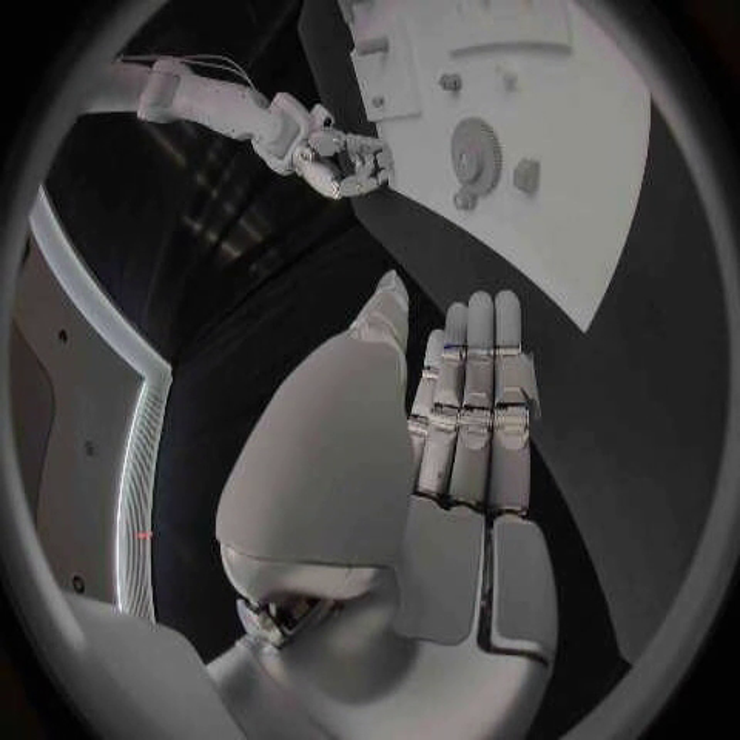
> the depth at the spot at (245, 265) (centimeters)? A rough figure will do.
146 centimeters
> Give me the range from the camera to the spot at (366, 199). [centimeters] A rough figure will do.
42 centimeters
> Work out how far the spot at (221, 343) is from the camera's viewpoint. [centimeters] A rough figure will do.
135 centimeters
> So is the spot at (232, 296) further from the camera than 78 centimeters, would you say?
Yes
